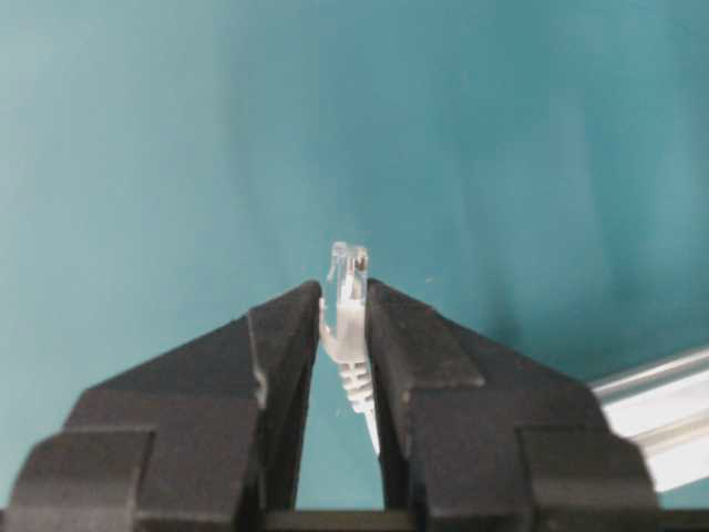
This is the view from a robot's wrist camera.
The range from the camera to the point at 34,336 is 229 millimetres.
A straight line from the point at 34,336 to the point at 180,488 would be 173 millimetres long.
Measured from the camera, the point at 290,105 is 232 millimetres away.
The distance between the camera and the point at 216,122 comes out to 231 millimetres.
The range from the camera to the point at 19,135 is 228 millimetres.
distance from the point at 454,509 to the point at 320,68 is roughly 182 millimetres
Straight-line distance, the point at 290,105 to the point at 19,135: 86 millimetres.
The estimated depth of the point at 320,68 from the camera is 232 millimetres.
